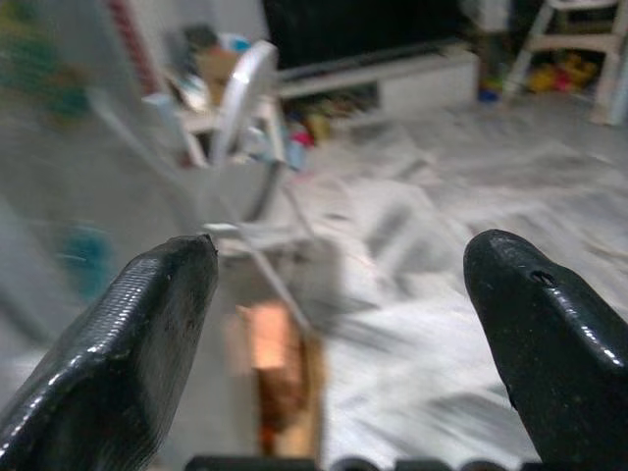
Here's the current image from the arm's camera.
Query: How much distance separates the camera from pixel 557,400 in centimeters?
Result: 7
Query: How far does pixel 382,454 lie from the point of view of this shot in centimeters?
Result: 88
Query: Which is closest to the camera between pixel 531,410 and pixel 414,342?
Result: pixel 531,410
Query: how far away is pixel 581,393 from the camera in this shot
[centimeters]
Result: 6
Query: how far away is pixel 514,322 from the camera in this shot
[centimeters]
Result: 8
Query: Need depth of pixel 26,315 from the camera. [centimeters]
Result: 34
